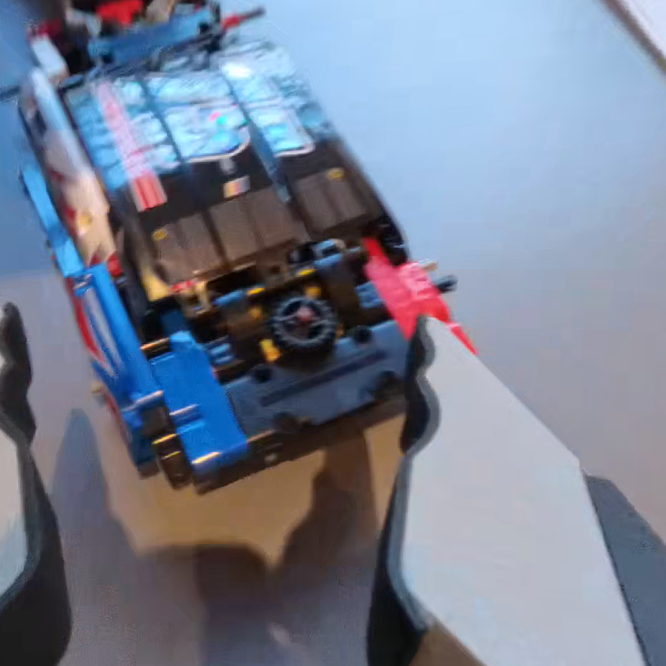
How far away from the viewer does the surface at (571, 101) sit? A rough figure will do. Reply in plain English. Measured from the camera, the surface at (571, 101) is 32 centimetres away.
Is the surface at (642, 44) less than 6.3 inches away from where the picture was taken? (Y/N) N
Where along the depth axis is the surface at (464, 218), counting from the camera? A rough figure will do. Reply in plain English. The distance between the lens and the surface at (464, 218) is 28 centimetres.
